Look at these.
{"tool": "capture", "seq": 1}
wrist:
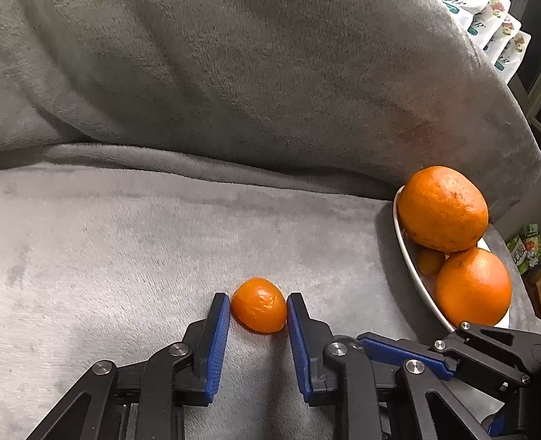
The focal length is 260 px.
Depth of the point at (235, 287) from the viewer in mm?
Approx. 132 millimeters
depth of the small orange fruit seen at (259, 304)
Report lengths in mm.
Approx. 114 millimeters
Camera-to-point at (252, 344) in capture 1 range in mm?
Approx. 115 millimeters
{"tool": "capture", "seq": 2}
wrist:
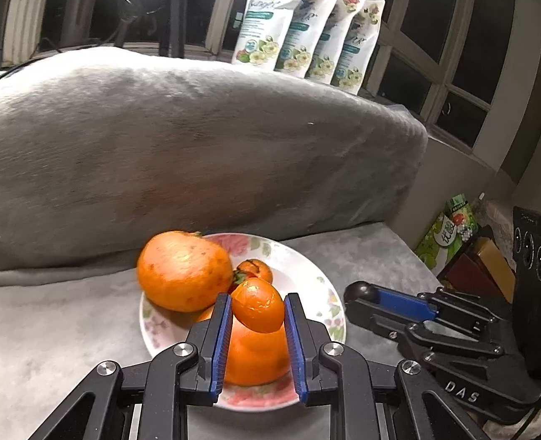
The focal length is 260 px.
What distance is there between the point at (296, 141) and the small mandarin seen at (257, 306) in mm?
Approx. 182 millimeters
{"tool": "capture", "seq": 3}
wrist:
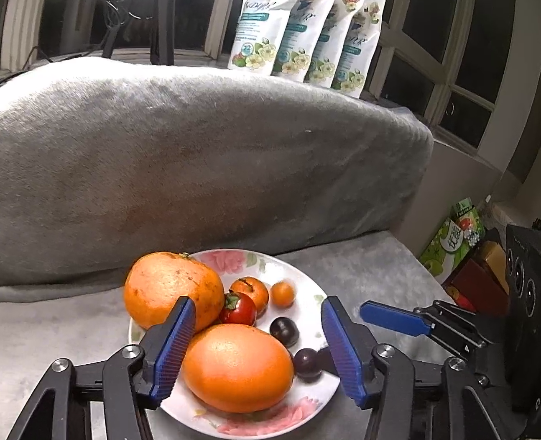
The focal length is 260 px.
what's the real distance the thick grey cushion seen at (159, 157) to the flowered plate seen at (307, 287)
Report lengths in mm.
Approx. 179 millimeters
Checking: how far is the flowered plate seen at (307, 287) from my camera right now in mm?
Approx. 246 millimeters
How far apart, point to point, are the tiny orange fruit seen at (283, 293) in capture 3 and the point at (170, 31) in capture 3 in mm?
Approx. 291 millimeters
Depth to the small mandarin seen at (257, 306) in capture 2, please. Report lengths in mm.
Approx. 112 millimeters
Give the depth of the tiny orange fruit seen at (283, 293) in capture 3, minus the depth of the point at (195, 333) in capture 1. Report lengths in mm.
143 millimeters
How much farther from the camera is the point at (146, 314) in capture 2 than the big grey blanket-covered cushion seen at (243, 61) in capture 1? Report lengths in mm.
55 millimeters
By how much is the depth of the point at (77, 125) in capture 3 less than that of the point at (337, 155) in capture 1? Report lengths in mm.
66 millimeters
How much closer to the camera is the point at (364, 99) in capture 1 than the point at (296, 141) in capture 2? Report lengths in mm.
100 millimeters
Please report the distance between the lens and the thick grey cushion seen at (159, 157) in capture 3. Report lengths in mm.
Approx. 167 millimeters
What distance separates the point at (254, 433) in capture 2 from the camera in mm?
Approx. 145 millimeters
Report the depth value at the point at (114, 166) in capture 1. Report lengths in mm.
Approx. 155 millimeters
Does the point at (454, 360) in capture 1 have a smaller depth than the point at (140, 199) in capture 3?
Yes
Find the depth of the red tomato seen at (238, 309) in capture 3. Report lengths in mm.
Approx. 187 millimeters
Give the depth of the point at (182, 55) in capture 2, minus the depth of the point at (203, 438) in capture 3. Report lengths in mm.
97 millimeters
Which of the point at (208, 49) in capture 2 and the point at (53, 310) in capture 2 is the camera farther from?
The point at (208, 49) in capture 2
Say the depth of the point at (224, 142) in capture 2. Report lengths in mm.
Approx. 206 millimeters
